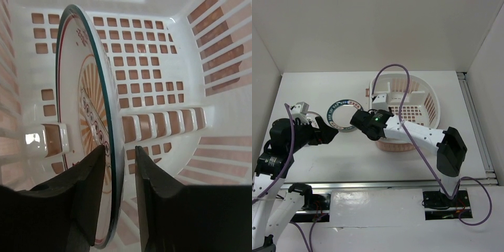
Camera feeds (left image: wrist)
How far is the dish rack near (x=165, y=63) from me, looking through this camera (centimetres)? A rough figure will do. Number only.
35
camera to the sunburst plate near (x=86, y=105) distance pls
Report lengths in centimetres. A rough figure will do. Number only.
21
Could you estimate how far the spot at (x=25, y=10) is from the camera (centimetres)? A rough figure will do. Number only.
28
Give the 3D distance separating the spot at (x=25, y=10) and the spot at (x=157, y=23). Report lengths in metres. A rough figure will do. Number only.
0.21
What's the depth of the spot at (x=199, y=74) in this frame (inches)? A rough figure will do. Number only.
14
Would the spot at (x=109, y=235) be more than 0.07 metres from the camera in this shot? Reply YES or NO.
YES
